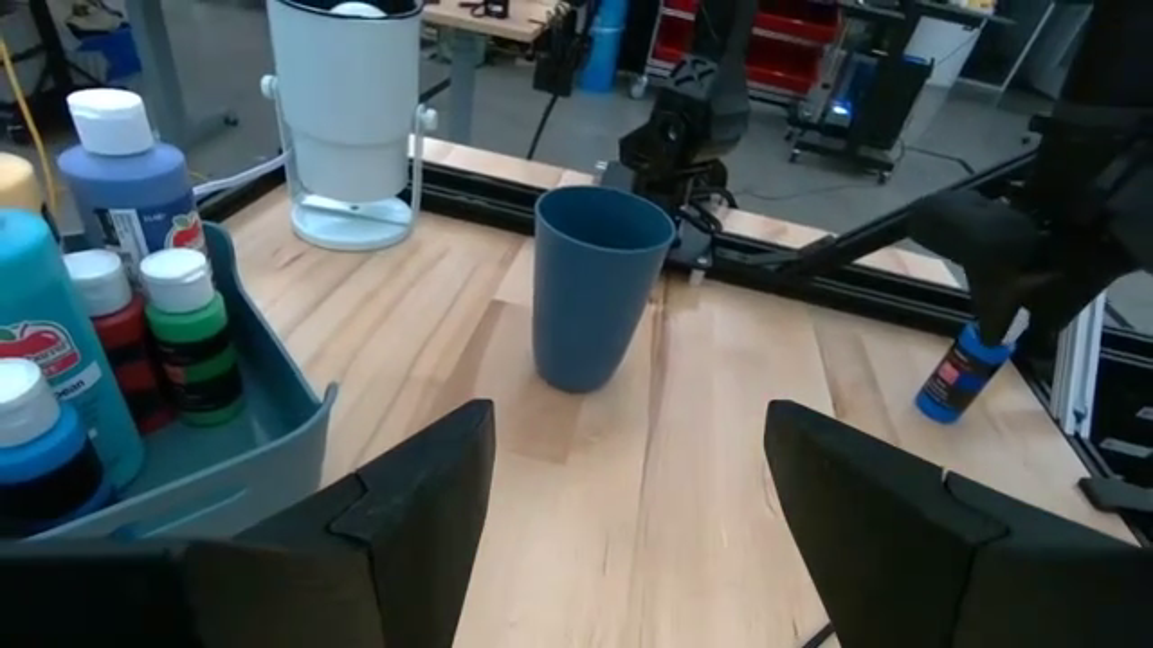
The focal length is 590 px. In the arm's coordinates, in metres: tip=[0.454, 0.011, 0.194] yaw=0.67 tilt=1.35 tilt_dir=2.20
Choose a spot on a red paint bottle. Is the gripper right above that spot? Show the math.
Red paint bottle: at (98, 276)
Going straight down, the gripper lands: below the image
Error right in the image ≈ -0.218 m
Error up in the image ≈ 0.151 m
Image right, in the arm's axes = (cos(yaw), sin(yaw)) = (cos(0.67), sin(0.67)) = (0.784, 0.621)
Image up, in the arm's axes = (-sin(yaw), cos(yaw)) = (-0.621, 0.784)
Move = error right · image right + error up · image up = -0.218 · (0.784, 0.621) + 0.151 · (-0.621, 0.784) = (-0.265, -0.017) m
Goal = tip + move = (0.454, 0.011) + (-0.265, -0.017) = (0.189, -0.006) m
Distance to move = √((-0.265)² + (-0.017)²) = 0.266 m
Lined up (within 0.02 m)? 0.266 ≥ 0.02, so no
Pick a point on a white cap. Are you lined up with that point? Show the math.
White cap: at (110, 116)
Going straight down, the gripper lands: below the image
Error right in the image ≈ -0.223 m
Error up in the image ≈ 0.188 m
Image right, in the arm's axes = (cos(yaw), sin(yaw)) = (cos(0.67), sin(0.67)) = (0.784, 0.621)
Image up, in the arm's axes = (-sin(yaw), cos(yaw)) = (-0.621, 0.784)
Move = error right · image right + error up · image up = -0.223 · (0.784, 0.621) + 0.188 · (-0.621, 0.784) = (-0.292, 0.009) m
Goal = tip + move = (0.454, 0.011) + (-0.292, 0.009) = (0.162, 0.020) m
Distance to move = √((-0.292)² + 0.009²) = 0.292 m
Lined up (within 0.02 m)? 0.292 ≥ 0.02, so no
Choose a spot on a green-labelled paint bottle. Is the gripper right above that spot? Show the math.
Green-labelled paint bottle: at (186, 312)
Going straight down, the gripper lands: below the image
Error right in the image ≈ -0.187 m
Error up in the image ≈ 0.160 m
Image right, in the arm's axes = (cos(yaw), sin(yaw)) = (cos(0.67), sin(0.67)) = (0.784, 0.621)
Image up, in the arm's axes = (-sin(yaw), cos(yaw)) = (-0.621, 0.784)
Move = error right · image right + error up · image up = -0.187 · (0.784, 0.621) + 0.160 · (-0.621, 0.784) = (-0.246, 0.009) m
Goal = tip + move = (0.454, 0.011) + (-0.246, 0.009) = (0.208, 0.020) m
Distance to move = √((-0.246)² + 0.009²) = 0.246 m
Lined up (within 0.02 m)? 0.246 ≥ 0.02, so no
